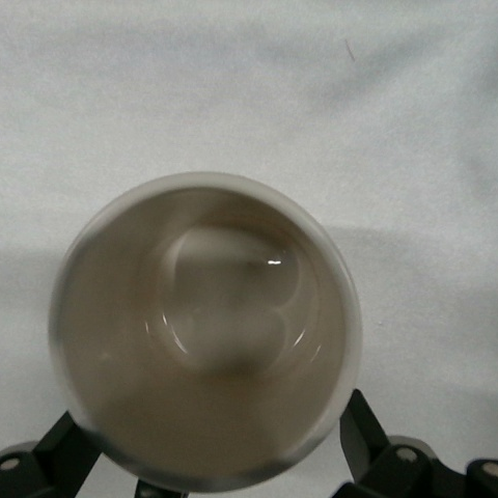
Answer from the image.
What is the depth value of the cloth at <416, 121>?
0.193 meters
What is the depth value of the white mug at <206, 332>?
0.192 meters
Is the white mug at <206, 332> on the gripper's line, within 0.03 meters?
Yes
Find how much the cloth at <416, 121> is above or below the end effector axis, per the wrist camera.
0.118 meters up
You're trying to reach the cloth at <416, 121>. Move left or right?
Right
